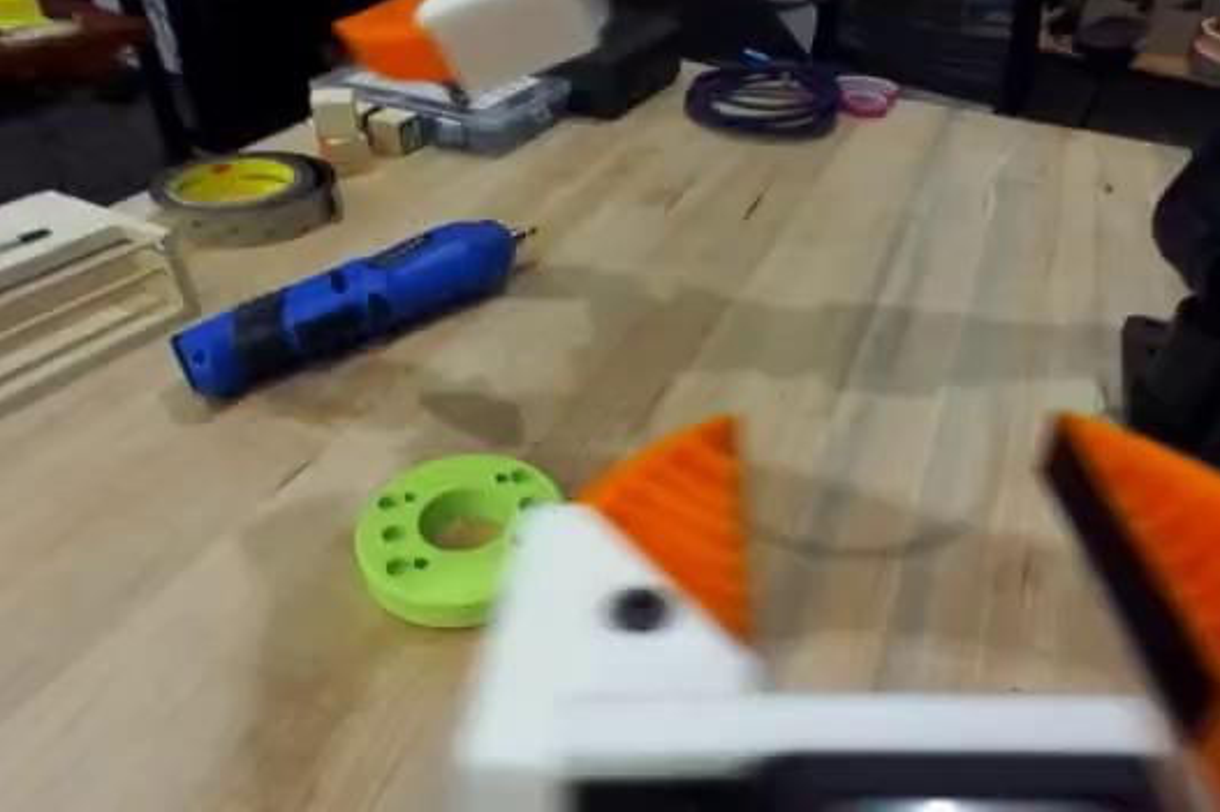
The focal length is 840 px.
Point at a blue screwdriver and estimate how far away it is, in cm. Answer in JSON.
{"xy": [343, 306], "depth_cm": 46.4}
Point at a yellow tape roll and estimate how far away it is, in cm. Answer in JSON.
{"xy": [246, 190], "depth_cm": 61.0}
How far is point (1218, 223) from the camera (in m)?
0.377
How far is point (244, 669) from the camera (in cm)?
31.9
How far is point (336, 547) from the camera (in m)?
0.369
